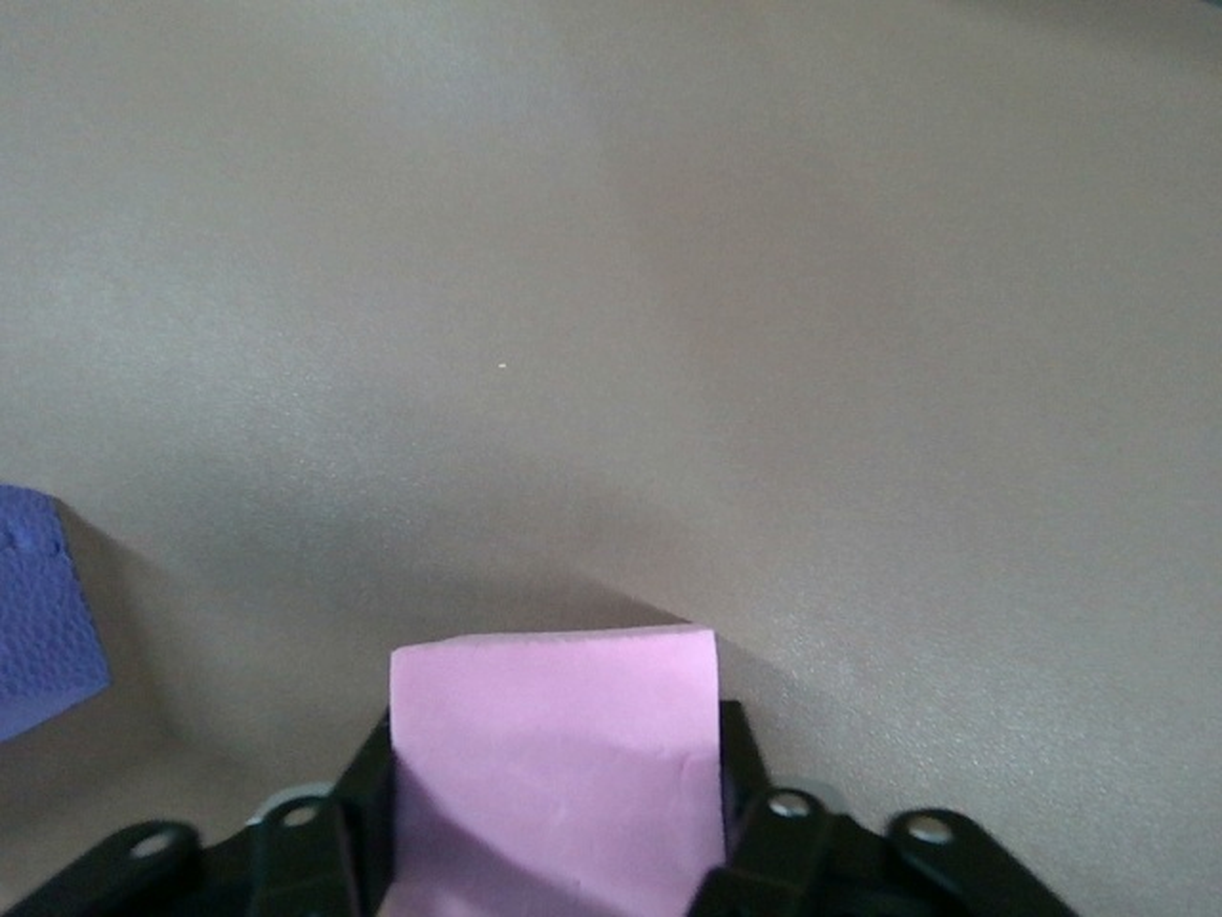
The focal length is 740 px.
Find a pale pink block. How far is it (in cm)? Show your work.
Pixel: (558, 753)
Edge pixels: (398, 771), (718, 771)
Span in the image = 718 - 398 = 320 px
Physical span ~ 5.8 cm
Distance from the camera = focal length * physical span / span in the image = 740 * 5.8 / 320 = 13.4 cm
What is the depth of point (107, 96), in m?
0.23
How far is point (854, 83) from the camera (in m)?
0.21
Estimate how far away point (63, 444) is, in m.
0.21
